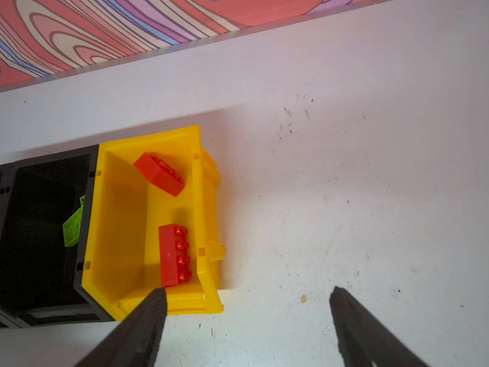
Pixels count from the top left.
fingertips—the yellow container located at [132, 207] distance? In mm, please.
Around 216 mm to the yellow container.
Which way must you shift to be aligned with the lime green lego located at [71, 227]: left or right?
Confirmed: left.
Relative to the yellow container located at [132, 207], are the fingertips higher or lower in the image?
The fingertips are lower in the image.
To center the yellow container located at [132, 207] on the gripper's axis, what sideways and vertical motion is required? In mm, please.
Move 138 mm left and 54 mm down.
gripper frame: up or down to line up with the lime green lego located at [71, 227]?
Go down.
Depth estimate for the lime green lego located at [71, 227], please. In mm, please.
About 278 mm.
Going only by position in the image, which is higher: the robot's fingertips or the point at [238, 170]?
The point at [238, 170] is higher in the image.
